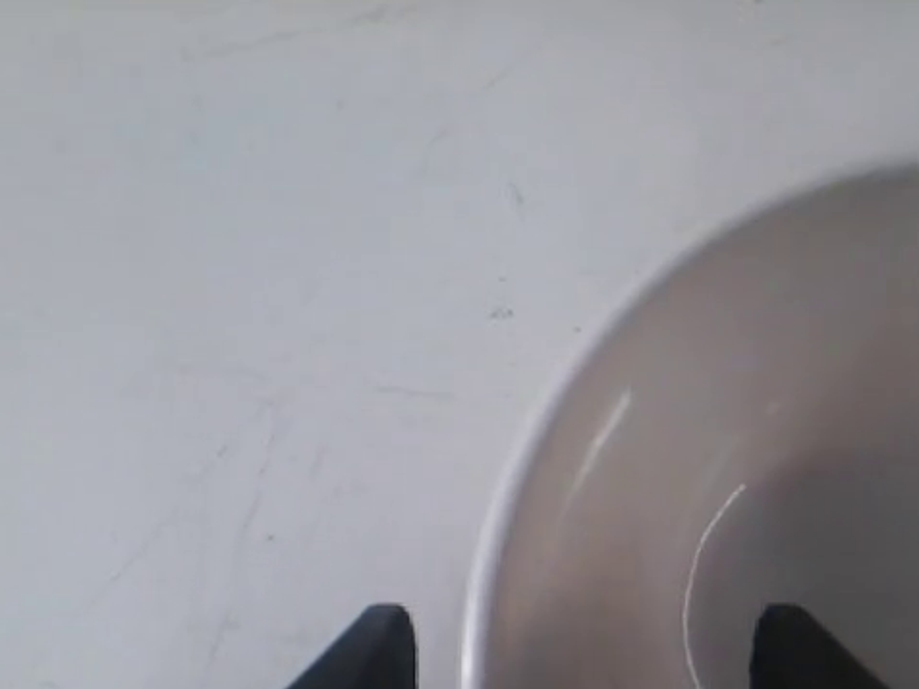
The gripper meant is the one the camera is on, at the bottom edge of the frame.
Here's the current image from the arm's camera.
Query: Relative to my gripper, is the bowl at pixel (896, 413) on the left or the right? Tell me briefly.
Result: Right, judging by the image.
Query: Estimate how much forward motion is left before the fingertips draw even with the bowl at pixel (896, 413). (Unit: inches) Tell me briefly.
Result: 1.4 inches from the fingertips.
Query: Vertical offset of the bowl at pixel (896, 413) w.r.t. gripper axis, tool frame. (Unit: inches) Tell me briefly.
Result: 0.9 inches up relative to the gripper axis.
